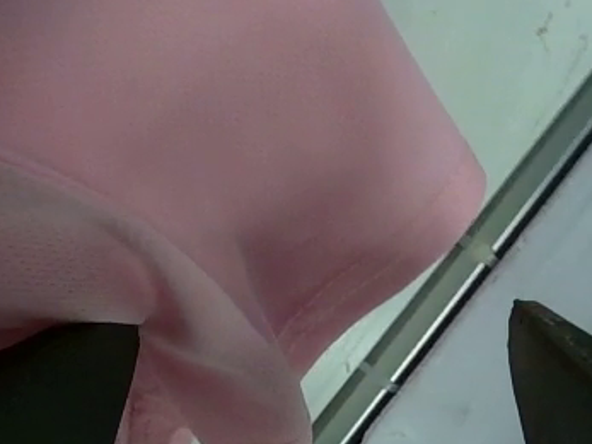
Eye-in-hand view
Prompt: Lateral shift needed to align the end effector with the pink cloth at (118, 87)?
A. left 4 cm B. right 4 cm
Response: A.

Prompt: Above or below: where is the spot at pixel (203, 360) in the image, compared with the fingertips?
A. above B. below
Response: B.

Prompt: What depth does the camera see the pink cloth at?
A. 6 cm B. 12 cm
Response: B.

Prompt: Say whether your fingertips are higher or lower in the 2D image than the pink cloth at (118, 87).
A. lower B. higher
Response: A.

